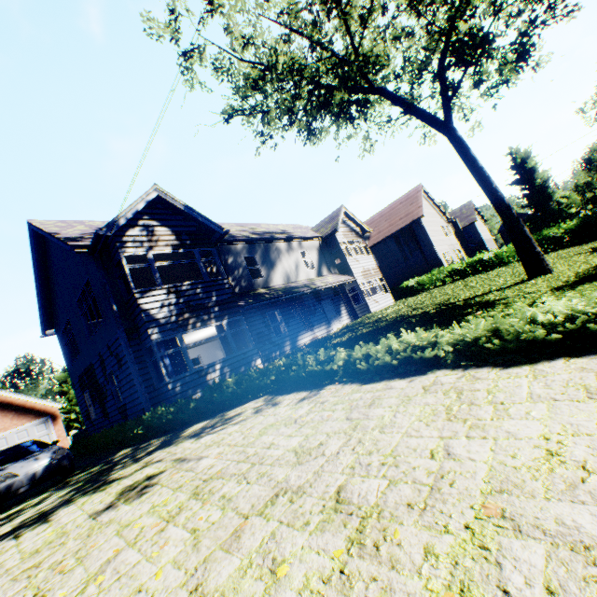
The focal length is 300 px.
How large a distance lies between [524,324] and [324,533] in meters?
4.35

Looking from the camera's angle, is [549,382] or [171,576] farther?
[549,382]

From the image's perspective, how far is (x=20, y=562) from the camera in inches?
147

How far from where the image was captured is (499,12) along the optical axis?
11859 mm

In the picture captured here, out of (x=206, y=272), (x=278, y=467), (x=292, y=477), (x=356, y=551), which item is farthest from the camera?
(x=206, y=272)

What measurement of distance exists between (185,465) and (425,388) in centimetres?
417

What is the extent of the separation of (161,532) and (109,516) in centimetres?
147

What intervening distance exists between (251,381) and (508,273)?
15.6m

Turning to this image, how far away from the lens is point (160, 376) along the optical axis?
37.2ft

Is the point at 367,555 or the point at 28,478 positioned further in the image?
the point at 28,478

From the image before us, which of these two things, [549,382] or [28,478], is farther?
[28,478]

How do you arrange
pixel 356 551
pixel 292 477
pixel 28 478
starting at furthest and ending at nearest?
pixel 28 478 → pixel 292 477 → pixel 356 551

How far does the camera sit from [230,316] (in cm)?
1329

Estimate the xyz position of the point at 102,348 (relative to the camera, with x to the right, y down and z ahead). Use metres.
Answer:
(-8.40, 2.14, 12.77)

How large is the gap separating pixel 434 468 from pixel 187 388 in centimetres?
981

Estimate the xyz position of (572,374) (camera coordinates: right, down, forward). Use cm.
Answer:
(325, 90, 354)

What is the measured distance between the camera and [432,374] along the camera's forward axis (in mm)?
5227

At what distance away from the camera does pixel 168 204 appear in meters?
13.3

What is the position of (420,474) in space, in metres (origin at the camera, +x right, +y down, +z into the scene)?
(1.11, 1.61, 2.73)

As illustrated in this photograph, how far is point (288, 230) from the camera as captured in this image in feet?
78.0

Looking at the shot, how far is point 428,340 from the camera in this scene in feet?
18.8

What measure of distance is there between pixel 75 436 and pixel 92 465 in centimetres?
1383

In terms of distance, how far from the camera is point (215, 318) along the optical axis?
12.7 meters
